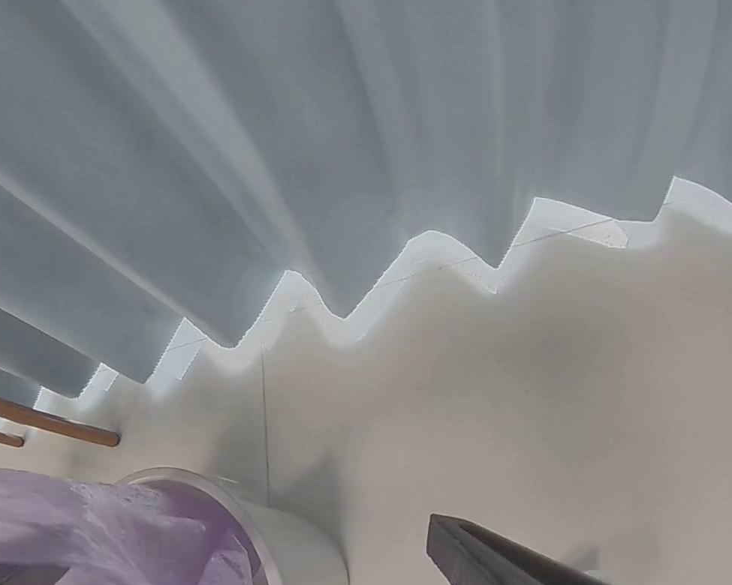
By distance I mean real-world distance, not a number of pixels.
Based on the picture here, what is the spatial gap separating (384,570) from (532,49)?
56.3 cm

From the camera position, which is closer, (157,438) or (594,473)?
(594,473)

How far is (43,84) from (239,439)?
508 mm

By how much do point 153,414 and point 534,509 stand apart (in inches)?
22.84

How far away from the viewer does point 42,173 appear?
0.951 feet

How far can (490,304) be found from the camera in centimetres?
53.7

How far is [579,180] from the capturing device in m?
0.499

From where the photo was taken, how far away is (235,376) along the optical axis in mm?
573

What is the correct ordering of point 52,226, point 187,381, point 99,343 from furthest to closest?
point 187,381, point 99,343, point 52,226

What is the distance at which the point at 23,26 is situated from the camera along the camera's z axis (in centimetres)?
22.5

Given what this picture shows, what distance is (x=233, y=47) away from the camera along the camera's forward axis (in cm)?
27.1

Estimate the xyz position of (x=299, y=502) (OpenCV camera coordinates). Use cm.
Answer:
(-7.4, 27.0, 45.6)

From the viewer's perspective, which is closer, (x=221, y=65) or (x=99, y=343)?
(x=221, y=65)

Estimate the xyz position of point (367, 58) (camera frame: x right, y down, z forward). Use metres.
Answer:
(0.011, -0.220, 0.351)

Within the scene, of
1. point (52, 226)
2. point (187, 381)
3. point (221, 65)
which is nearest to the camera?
point (221, 65)

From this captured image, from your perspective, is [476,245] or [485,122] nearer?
[485,122]

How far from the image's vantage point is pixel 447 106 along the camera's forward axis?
37.6cm

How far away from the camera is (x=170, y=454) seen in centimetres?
52.0

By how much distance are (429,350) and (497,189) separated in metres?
0.218

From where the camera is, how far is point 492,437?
1.469ft

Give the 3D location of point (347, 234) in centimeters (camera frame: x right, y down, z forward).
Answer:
(-1.9, -6.8, 46.3)

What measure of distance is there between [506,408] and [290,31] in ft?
1.474

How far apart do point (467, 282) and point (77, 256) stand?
0.531 metres
